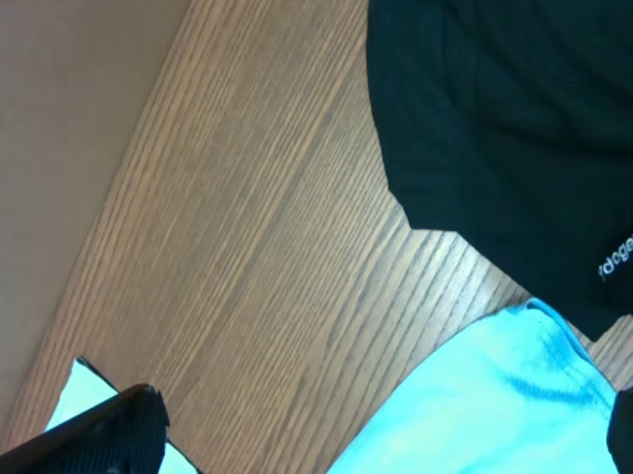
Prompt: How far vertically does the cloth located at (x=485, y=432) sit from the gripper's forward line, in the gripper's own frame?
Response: 183 mm down.

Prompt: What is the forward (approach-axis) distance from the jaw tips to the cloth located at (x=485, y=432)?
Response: 167 mm.

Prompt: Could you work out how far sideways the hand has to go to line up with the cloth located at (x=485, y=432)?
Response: 65 mm to the right.

